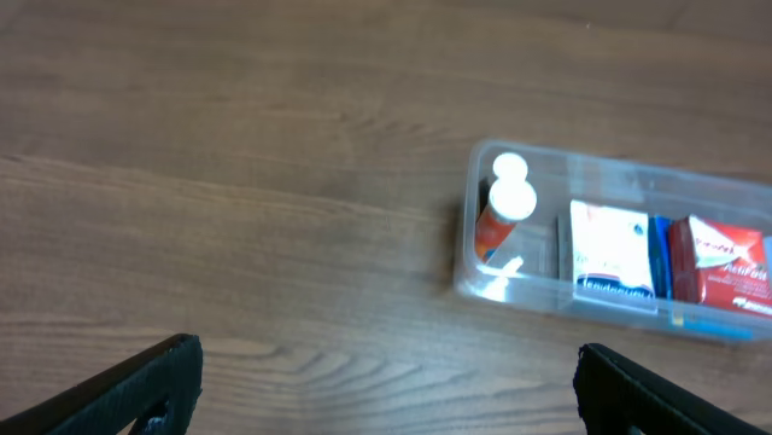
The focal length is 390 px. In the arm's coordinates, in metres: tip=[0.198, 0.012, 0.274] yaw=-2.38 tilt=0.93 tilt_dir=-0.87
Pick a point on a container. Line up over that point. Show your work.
Container: at (519, 282)
Spot straight below the gripper: (361, 400)
Error right in the picture ≈ 0.121 m
Error up in the picture ≈ 0.084 m
Picture right, in the arm's axes = (cos(yaw), sin(yaw)) = (cos(-2.38), sin(-2.38)) = (-0.724, -0.690)
Picture up, in the arm's axes = (-sin(yaw), cos(yaw)) = (0.690, -0.724)
Move = error right × picture right + error up × picture up = 0.121 × (-0.724, -0.690) + 0.084 × (0.690, -0.724) = (-0.030, -0.144) m
Target = tip + move = (0.198, 0.012) + (-0.030, -0.144) = (0.168, -0.132) m
Length of the move = √((-0.030)² + (-0.144)²) = 0.147 m
Already lined up (within 0.02 m)? 0.147 ≥ 0.02, so no
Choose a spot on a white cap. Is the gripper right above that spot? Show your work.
White cap: at (513, 193)
Spot straight below the gripper: (361, 400)
Error right in the picture ≈ 0.103 m
Error up in the picture ≈ 0.133 m
Picture right, in the arm's axes = (cos(yaw), sin(yaw)) = (cos(-2.38), sin(-2.38)) = (-0.724, -0.690)
Picture up, in the arm's axes = (-sin(yaw), cos(yaw)) = (0.690, -0.724)
Move = error right × picture right + error up × picture up = 0.103 × (-0.724, -0.690) + 0.133 × (0.690, -0.724) = (0.017, -0.167) m
Target = tip + move = (0.198, 0.012) + (0.017, -0.167) = (0.215, -0.155) m
Length of the move = √(0.017² + (-0.167)²) = 0.168 m
Lined up (within 0.02 m)? 0.168 ≥ 0.02, so no
